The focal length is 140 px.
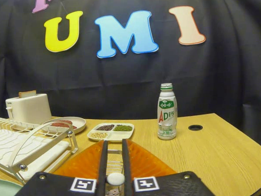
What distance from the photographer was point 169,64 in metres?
0.716

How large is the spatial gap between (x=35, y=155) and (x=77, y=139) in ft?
0.843

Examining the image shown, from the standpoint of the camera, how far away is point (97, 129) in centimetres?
53.9

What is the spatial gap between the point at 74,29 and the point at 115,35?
0.270m

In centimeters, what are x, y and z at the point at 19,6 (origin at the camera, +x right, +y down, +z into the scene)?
(-93.8, -88.3, 68.0)

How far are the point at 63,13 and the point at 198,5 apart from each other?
88.9 centimetres

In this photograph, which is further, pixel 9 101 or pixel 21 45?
pixel 21 45

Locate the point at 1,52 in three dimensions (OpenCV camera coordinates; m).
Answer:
(-0.976, -0.368, 0.691)

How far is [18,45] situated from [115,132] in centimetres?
99.4

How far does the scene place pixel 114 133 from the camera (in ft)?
1.578

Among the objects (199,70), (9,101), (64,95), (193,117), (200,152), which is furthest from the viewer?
(64,95)

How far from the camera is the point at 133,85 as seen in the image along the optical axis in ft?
2.477

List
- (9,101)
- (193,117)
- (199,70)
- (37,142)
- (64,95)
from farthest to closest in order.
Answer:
(64,95) → (199,70) → (193,117) → (9,101) → (37,142)

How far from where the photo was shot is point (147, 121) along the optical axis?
25.06 inches

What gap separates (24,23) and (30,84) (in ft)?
1.901

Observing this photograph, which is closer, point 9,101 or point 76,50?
point 9,101

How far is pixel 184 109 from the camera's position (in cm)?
73.7

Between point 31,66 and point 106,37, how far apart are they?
0.555m

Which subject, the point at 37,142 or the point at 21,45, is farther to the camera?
the point at 21,45

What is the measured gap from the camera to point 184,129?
1.625ft

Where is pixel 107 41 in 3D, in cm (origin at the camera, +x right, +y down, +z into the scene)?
(-12.6, -35.2, 72.5)

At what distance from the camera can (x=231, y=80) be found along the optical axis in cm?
65.3

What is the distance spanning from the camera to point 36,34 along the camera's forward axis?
733 millimetres
